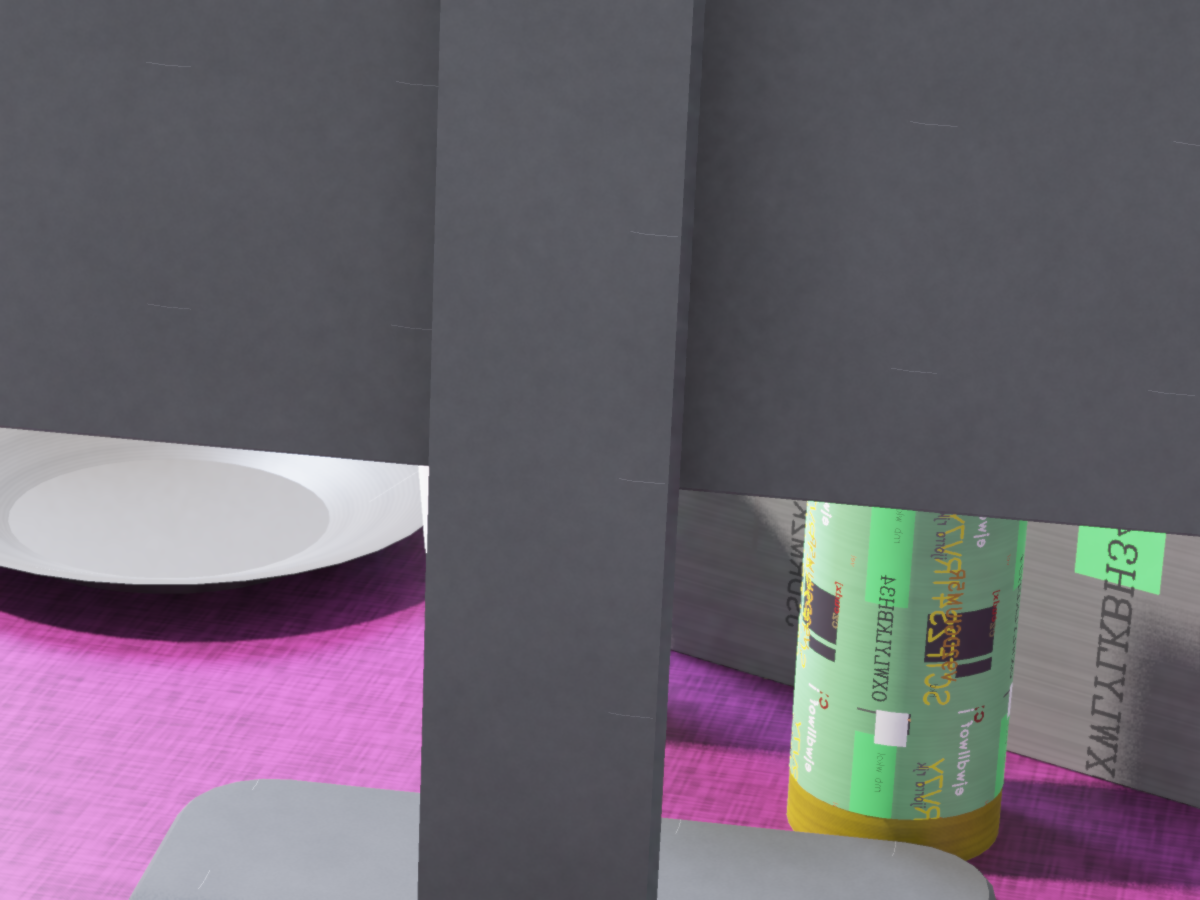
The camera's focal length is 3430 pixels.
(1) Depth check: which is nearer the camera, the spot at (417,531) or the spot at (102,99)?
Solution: the spot at (102,99)
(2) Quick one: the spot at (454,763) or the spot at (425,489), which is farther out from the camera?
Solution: the spot at (425,489)
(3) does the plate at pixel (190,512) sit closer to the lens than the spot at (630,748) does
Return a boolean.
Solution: false
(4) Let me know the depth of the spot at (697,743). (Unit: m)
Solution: 0.998 meters
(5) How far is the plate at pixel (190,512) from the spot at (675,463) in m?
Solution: 0.384 meters
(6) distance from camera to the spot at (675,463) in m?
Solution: 0.787 meters
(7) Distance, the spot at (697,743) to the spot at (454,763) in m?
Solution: 0.202 meters
